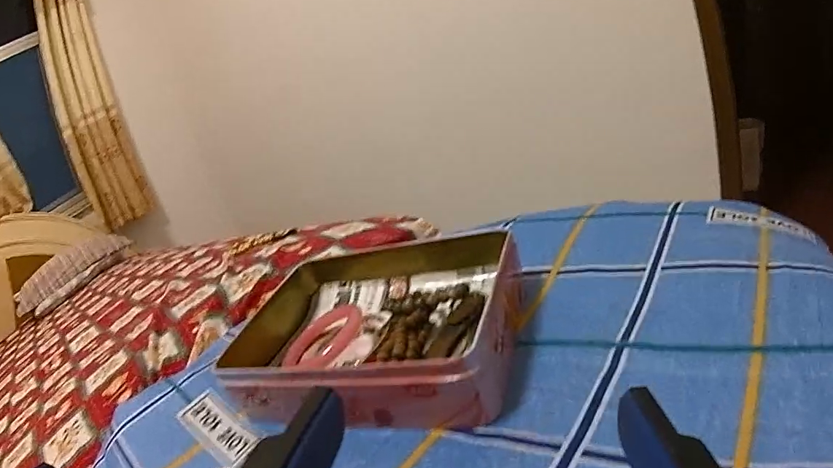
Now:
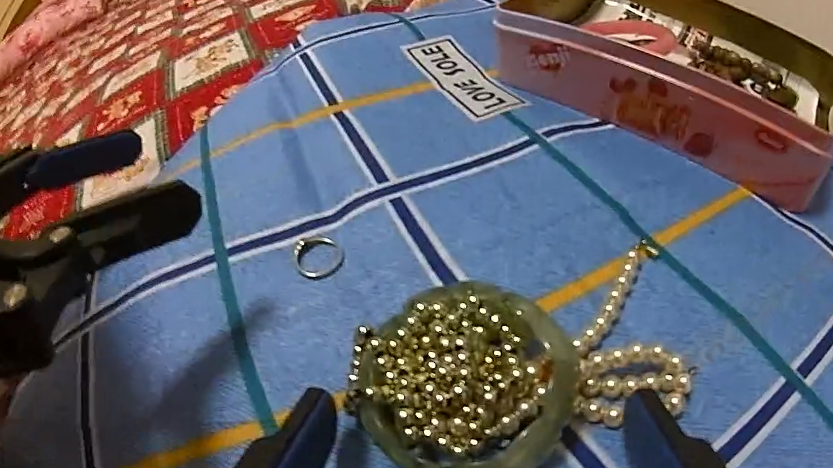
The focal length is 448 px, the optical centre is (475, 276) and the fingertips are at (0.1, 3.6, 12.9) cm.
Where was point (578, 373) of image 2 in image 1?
out of view
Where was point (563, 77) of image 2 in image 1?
[274, 406]
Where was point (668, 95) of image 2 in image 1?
[339, 394]
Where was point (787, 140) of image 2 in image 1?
[431, 384]
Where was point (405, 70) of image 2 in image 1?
[182, 437]
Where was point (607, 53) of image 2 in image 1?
[289, 381]
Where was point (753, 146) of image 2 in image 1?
[415, 401]
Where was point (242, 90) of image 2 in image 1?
out of view
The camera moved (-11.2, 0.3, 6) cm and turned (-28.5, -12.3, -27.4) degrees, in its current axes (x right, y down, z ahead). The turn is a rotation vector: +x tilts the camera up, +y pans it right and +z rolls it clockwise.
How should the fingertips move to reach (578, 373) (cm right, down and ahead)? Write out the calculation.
Match in image 1: out of view, so can't triangulate
Depth by eye: about 11.7 cm
Right of the camera = (x - centre x) * depth / focal length = (578 - 475) * 11.7 / 448 = 2.7 cm
Down from the camera = (y - centre y) * depth / focal length = (373 - 276) * 11.7 / 448 = 2.5 cm
Offset = (right, down, depth) - fingertips = (2.7, 2.5, 11.7) - (0.1, 3.6, 12.9) = (2.6, -1.1, -1.2) cm
Between the fingers? maybe
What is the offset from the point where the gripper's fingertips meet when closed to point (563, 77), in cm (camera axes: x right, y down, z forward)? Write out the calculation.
Match in image 1: (274, 406)
Lens distortion: too large to triangulate
Depth by eye: about 22.1 cm
Right of the camera: about 4.7 cm
Down from the camera: about -10.7 cm
Offset = (right, down, depth) - fingertips = (4.7, -10.7, 22.1) - (0.1, 3.6, 12.9) = (4.6, -14.3, 9.2) cm
Between the fingers? no
